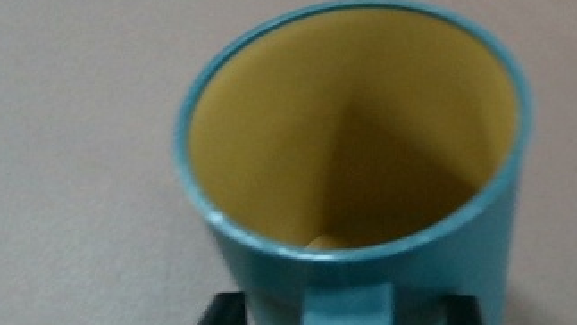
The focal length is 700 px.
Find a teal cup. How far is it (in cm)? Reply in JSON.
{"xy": [351, 140], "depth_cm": 21.9}
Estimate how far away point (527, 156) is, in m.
0.272
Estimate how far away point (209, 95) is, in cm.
16.8
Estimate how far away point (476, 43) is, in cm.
17.6
